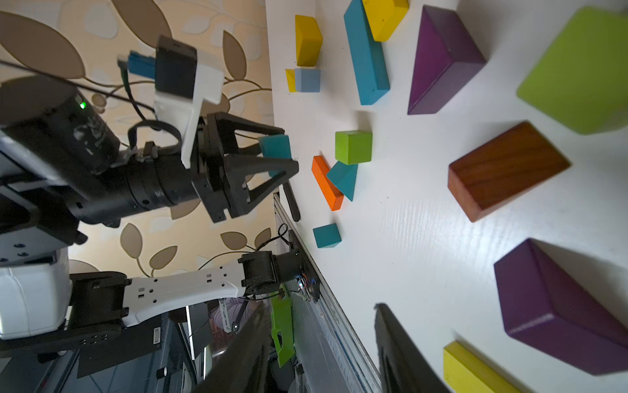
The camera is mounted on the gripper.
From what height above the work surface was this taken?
0.146 m
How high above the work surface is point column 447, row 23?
0.018 m
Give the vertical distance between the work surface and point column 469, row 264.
0.000 m
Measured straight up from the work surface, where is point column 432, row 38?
0.028 m
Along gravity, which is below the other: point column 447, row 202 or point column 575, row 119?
point column 447, row 202
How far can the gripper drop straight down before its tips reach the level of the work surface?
0.118 m
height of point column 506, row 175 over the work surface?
0.019 m
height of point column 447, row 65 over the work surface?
0.027 m
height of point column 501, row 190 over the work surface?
0.022 m
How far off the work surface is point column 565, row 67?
0.029 m
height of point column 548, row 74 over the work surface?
0.030 m
